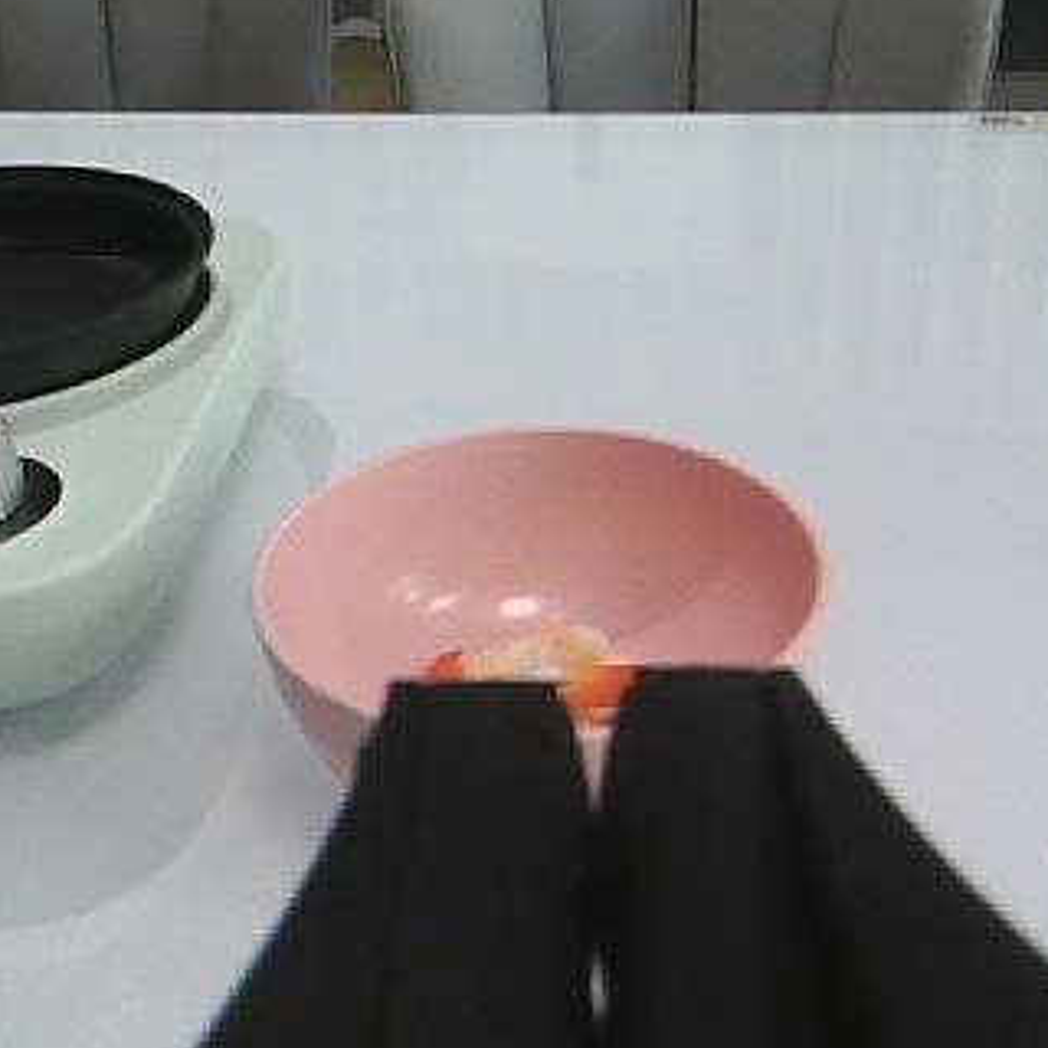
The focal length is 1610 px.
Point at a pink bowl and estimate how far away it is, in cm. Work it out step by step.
Location: (460, 542)
Edge pixels: (262, 637), (796, 507)
Size in pixels = sqrt((796 - 262)^2 + (637 - 507)^2) = 550 px
Physical size ≈ 13.2 cm
Depth = focal length * physical size / size in pixels = 1610 * 13.2 / 550 = 38.6 cm
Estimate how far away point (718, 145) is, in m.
0.853
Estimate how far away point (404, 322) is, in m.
0.643
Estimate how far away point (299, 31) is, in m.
1.708
